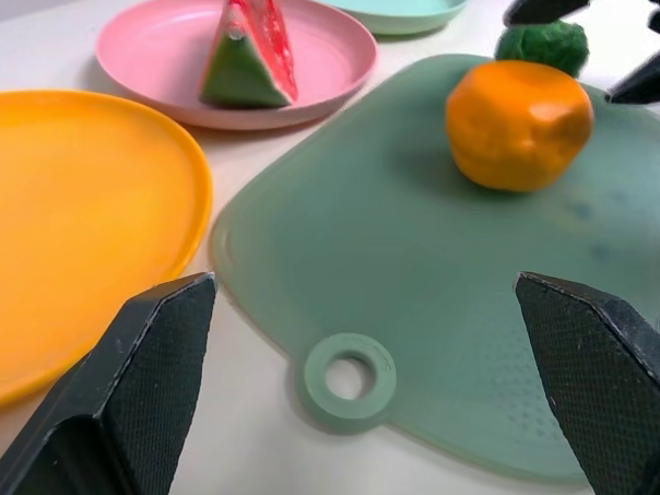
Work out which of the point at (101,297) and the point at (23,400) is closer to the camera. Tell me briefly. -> I'd say the point at (23,400).
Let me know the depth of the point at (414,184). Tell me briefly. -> 0.249 metres, roughly.
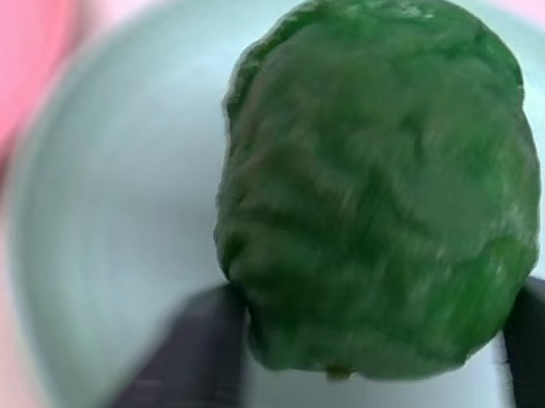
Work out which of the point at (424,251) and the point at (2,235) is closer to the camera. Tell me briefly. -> I'd say the point at (424,251).
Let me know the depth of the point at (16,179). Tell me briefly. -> 0.151 metres, roughly.
